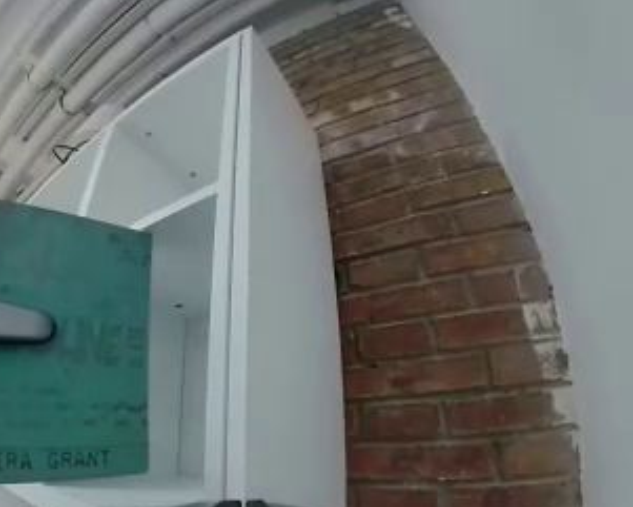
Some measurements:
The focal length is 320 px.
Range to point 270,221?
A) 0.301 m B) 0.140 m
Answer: A) 0.301 m
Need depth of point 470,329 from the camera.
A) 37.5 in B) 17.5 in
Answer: B) 17.5 in
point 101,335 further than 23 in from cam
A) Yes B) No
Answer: B) No
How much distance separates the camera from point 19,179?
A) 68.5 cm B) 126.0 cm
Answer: B) 126.0 cm
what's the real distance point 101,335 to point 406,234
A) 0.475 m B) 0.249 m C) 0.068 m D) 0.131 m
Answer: A) 0.475 m
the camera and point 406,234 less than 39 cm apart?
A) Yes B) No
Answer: B) No
